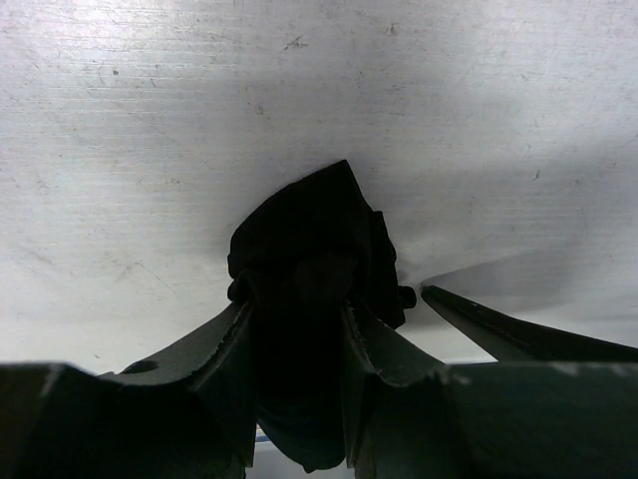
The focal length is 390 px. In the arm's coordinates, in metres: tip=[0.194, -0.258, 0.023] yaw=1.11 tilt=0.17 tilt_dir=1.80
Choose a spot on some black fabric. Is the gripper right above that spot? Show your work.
Black fabric: at (313, 248)
Spot straight below the gripper: (303, 289)
Gap right in the image ≈ 0.004 m
Gap up in the image ≈ 0.022 m
Image right, in the arm's axes = (cos(yaw), sin(yaw)) = (cos(1.11), sin(1.11)) = (0.445, 0.896)
Image up, in the arm's axes = (-sin(yaw), cos(yaw)) = (-0.896, 0.445)
Move = gap right · image right + gap up · image up = 0.004 · (0.445, 0.896) + 0.022 · (-0.896, 0.445) = (-0.018, 0.013) m
Target = tip + move = (0.194, -0.258) + (-0.018, 0.013) = (0.176, -0.245) m
Length of the move = √((-0.018)² + 0.013²) = 0.022 m
Lined up (within 0.02 m)? 0.022 ≥ 0.02, so no
